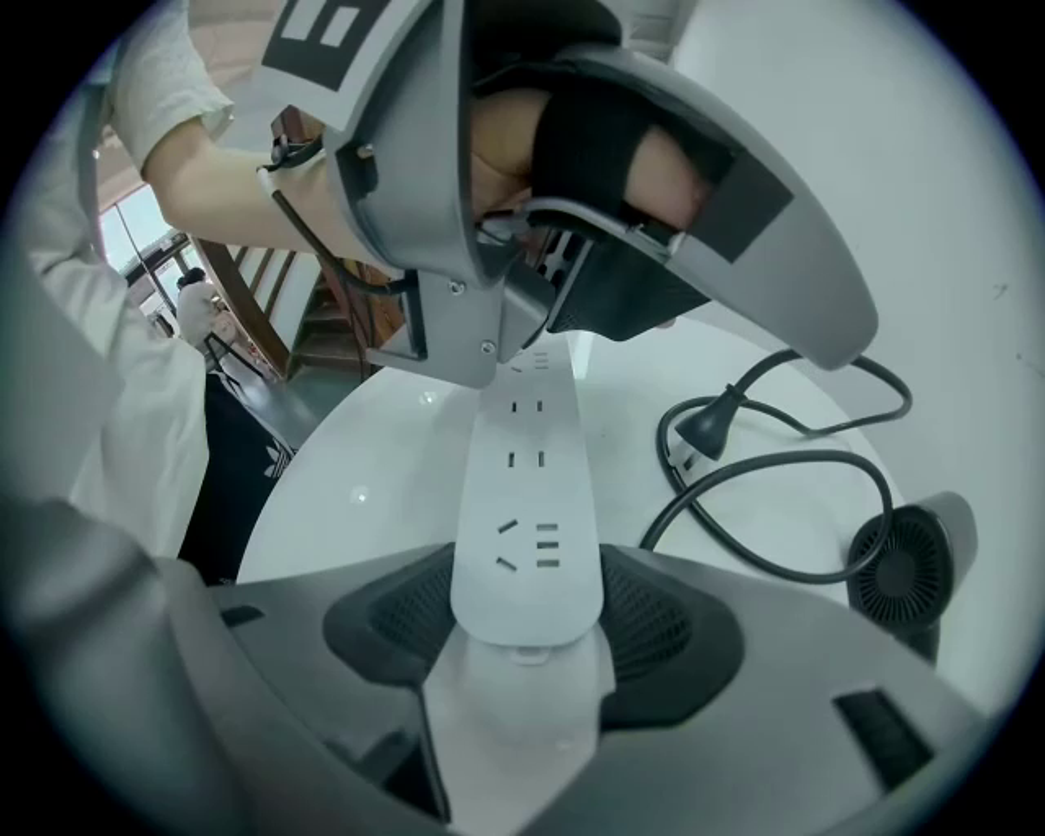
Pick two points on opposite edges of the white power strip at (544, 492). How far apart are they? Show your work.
Actual size: about 5.7 cm
Edges: (464, 492), (590, 492)
Apparent size = 590 - 464 = 126 px
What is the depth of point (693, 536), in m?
0.105
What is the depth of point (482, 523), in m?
0.102
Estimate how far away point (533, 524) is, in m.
0.101
